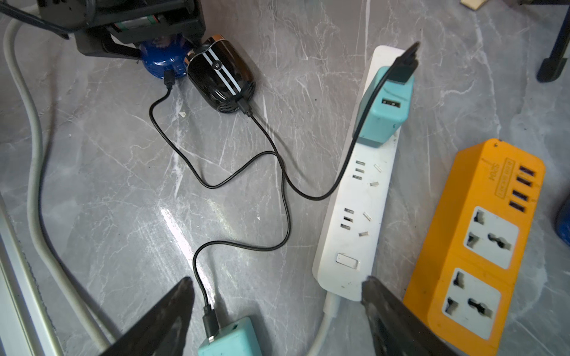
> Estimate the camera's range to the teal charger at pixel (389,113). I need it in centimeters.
13.5 cm.
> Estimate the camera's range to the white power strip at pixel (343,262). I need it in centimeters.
15.8 cm.
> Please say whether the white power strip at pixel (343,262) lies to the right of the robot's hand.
Yes.
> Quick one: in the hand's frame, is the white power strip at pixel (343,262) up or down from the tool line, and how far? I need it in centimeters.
Down by 4.2 cm.
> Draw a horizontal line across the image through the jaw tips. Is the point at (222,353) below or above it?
Below.
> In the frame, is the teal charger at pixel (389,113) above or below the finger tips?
Above.
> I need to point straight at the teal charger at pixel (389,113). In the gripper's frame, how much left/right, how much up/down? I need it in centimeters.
Right by 7.3 cm; up by 6.2 cm.
